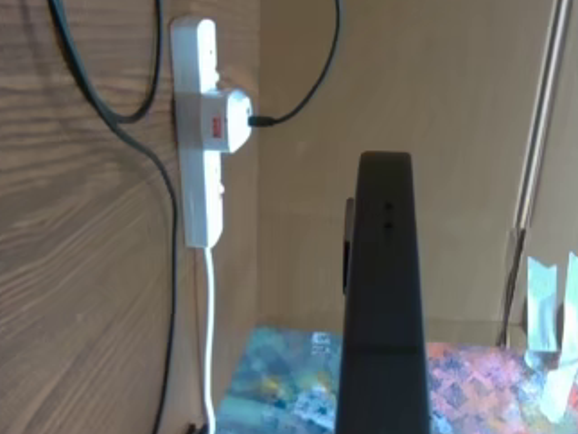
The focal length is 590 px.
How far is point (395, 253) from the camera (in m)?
0.10
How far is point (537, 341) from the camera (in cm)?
107.3
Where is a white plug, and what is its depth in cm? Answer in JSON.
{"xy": [212, 112], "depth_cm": 50.0}
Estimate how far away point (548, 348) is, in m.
1.08
